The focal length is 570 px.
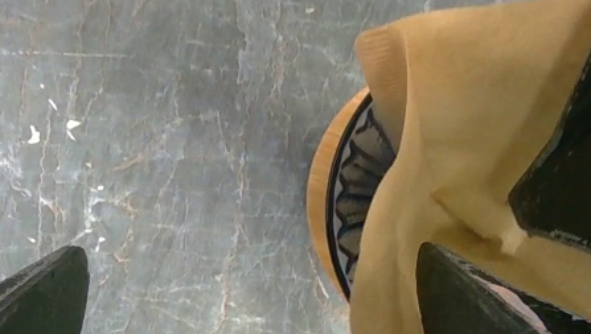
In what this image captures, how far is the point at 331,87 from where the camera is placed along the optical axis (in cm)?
34.5

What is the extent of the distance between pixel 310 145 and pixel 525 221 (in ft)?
0.63

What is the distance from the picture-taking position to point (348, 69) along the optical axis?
34.5cm

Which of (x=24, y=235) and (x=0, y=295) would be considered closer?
(x=0, y=295)

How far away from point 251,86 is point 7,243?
0.585 ft

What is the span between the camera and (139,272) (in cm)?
33.9

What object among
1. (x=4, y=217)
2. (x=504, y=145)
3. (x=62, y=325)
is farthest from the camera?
(x=4, y=217)

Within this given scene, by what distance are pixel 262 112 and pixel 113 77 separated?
9.3 centimetres

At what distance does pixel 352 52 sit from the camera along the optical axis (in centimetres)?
34.5

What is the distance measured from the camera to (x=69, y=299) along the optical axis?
0.422ft

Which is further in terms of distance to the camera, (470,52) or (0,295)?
(470,52)

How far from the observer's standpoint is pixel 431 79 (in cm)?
14.5

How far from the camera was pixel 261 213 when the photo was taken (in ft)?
1.12

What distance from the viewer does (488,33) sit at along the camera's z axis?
13.8cm

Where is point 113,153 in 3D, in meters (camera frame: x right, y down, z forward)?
(-0.111, -0.008, 0.341)

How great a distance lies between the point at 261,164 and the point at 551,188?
21.0 cm

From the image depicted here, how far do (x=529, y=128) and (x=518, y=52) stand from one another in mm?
23

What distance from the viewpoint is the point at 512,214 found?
0.17 meters

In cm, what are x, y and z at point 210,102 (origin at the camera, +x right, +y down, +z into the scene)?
(-5.1, -3.9, 34.3)

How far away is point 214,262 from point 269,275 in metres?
0.03

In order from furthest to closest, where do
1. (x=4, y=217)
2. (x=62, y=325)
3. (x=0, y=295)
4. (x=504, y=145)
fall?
(x=4, y=217)
(x=504, y=145)
(x=62, y=325)
(x=0, y=295)

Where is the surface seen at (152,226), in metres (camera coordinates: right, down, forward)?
(-0.087, 0.036, 0.340)

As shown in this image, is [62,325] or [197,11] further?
[197,11]
